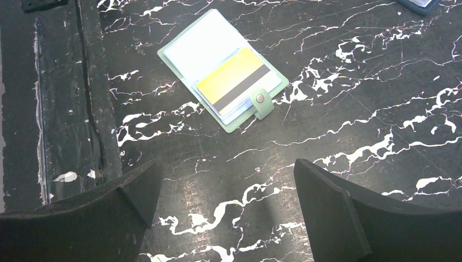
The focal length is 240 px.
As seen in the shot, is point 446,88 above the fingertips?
yes
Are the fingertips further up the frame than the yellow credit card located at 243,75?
no
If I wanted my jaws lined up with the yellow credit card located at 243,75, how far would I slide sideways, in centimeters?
1.9 cm to the right
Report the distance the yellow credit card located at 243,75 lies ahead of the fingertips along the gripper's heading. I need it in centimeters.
around 17.0 cm
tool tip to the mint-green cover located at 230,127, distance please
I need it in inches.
around 5.7 in
